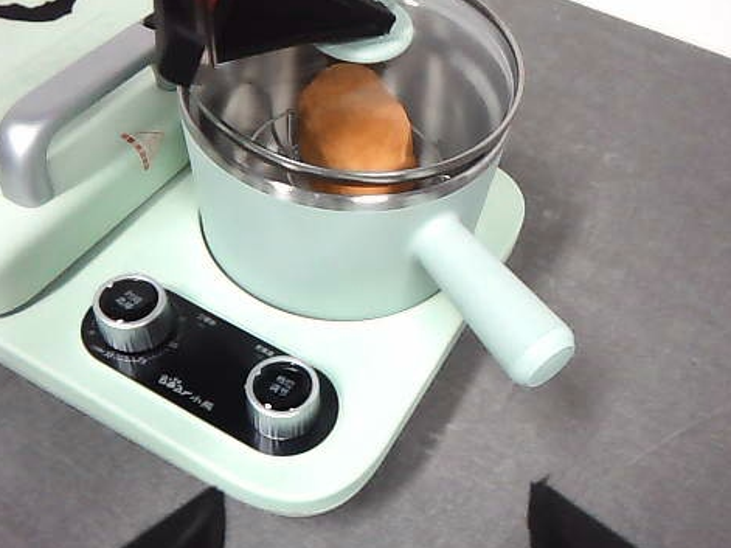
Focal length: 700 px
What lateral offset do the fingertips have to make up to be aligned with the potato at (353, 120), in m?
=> Approximately 0.011 metres left.
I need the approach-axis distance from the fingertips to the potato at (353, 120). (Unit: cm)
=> 23.4 centimetres.
